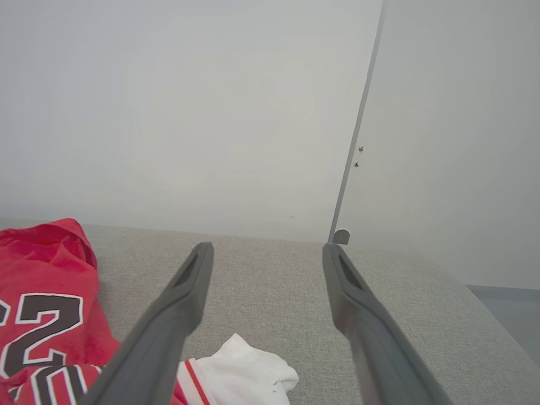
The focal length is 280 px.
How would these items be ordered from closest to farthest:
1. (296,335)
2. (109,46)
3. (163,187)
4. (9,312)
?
(9,312) < (296,335) < (109,46) < (163,187)

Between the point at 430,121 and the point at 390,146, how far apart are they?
95mm

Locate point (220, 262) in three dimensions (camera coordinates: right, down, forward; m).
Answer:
(-0.072, 0.087, 0.401)

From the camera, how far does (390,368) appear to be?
63mm

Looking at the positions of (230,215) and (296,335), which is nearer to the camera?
(296,335)

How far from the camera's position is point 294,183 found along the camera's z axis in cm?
65.1

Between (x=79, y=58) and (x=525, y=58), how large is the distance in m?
0.874

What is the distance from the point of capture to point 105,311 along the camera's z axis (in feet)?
0.954

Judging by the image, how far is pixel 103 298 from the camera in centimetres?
30.6

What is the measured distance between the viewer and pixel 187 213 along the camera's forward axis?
25.97 inches

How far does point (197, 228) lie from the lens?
67.5 centimetres

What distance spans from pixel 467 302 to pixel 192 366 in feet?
1.284

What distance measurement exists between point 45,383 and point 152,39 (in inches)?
20.69

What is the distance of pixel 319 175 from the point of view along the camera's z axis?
645 millimetres

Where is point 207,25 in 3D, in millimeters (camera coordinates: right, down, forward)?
(-109, -312, 482)

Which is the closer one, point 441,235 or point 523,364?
point 523,364

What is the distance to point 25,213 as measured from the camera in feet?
2.016

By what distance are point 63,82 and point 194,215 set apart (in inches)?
14.55

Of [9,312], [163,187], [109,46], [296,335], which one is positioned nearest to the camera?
[9,312]

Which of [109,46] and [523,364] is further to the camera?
[109,46]

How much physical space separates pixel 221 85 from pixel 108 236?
1.119 ft

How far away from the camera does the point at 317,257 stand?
0.445m

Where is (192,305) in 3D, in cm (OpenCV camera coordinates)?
(-2.4, 3.2, 8.5)
